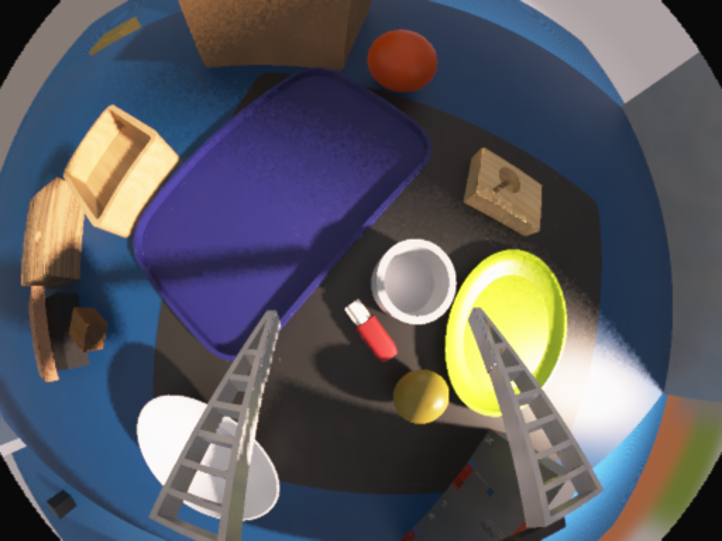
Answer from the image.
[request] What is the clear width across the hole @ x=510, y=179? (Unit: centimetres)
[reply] 2.6 centimeters
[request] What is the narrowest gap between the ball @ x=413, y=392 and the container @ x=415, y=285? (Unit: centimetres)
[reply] 3.5 centimeters
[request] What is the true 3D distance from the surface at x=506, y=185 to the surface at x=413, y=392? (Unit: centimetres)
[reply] 16.9 centimeters
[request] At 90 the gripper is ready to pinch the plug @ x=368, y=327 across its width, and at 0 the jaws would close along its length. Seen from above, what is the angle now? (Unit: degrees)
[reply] 55 deg
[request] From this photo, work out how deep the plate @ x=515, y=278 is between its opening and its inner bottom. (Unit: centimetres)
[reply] 0.9 centimeters
